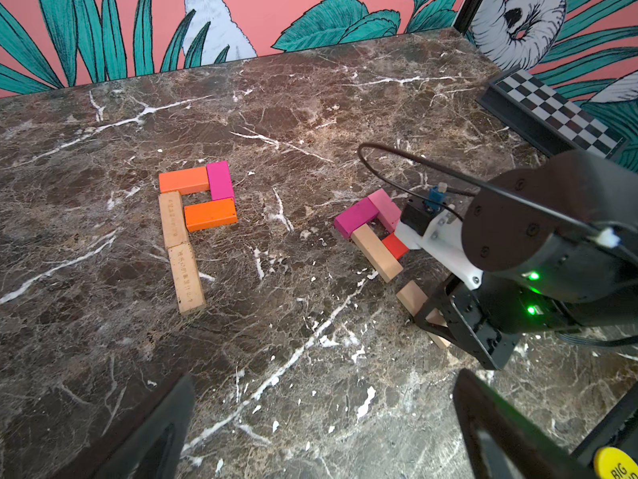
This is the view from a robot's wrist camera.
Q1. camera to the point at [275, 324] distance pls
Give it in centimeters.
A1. approx. 30.5 cm

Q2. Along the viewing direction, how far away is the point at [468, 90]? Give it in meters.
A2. approx. 0.569 m

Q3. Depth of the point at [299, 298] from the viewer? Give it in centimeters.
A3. approx. 32.2 cm

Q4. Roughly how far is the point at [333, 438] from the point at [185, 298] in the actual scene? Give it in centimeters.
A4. approx. 20.1 cm

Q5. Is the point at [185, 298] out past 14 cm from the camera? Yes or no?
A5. yes

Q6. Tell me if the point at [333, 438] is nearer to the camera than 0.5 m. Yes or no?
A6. yes

